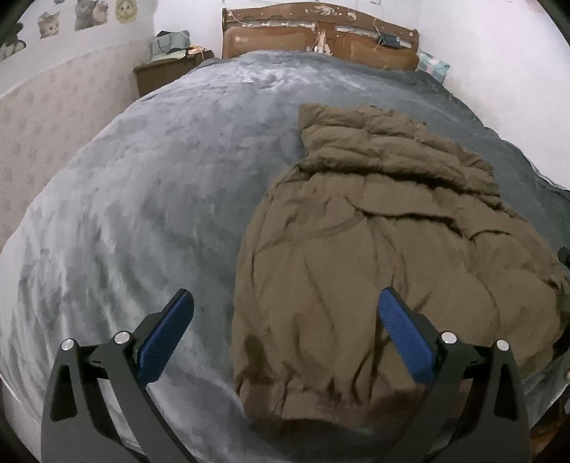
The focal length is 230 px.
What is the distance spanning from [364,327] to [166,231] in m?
0.229

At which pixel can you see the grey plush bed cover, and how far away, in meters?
(157, 196), 0.278 meters

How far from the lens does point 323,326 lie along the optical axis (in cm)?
12.1

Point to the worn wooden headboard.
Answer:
[318, 31]

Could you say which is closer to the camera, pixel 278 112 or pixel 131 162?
pixel 131 162

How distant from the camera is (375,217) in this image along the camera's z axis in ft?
0.707

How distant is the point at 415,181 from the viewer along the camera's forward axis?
12.23 inches

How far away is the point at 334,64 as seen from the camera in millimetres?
1225

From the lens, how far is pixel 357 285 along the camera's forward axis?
0.141 m

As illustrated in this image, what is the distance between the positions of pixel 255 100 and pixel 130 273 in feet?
1.979

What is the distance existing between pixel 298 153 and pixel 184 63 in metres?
1.635

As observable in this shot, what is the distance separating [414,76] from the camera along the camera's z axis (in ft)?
4.178

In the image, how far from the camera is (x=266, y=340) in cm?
13.1

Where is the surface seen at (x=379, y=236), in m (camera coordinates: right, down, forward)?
(0.088, 0.004, 0.198)

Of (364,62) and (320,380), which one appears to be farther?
(364,62)

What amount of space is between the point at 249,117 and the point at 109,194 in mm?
371

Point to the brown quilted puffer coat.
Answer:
(376, 250)

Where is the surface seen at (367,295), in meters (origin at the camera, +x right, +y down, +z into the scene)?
(0.053, 0.041, 0.134)

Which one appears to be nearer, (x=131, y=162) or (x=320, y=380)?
(x=320, y=380)

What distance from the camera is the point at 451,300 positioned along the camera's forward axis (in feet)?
0.505
